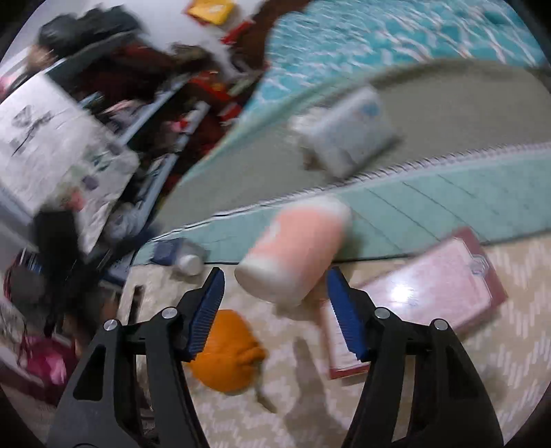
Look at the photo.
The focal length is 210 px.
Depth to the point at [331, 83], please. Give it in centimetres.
34.7 cm.
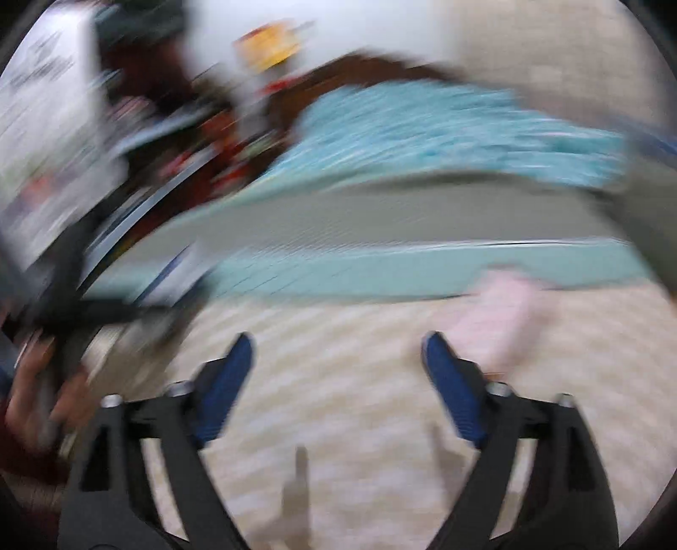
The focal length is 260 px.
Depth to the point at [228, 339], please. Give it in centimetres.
23.9 cm.
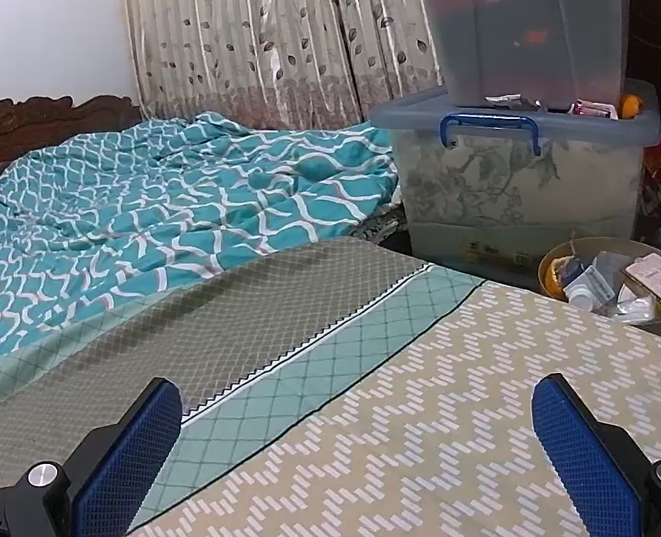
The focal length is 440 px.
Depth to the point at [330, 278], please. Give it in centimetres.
59.7 cm.
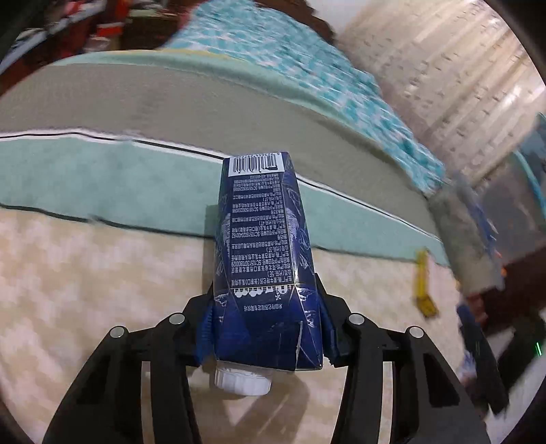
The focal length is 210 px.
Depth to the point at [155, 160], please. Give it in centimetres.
15.2 cm.
